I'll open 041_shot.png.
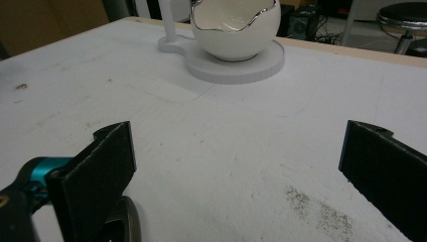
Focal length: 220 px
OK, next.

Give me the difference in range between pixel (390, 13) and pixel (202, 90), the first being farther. 12.3 in
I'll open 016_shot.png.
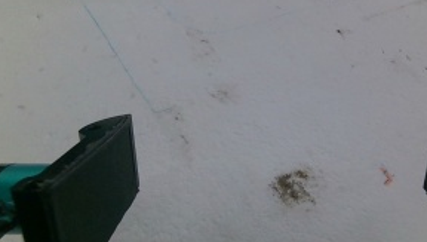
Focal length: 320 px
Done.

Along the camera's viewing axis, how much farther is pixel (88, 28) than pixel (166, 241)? 3.9 in
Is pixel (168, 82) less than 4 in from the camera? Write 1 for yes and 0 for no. 0
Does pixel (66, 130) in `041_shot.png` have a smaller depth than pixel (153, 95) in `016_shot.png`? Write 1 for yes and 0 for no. 0
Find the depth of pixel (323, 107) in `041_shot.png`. 10.4 in
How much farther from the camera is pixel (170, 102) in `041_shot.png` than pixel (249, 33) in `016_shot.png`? 1.6 in
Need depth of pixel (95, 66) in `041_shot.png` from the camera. 16.1 in
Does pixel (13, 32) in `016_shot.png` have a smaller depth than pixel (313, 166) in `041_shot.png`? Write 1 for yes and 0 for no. 0
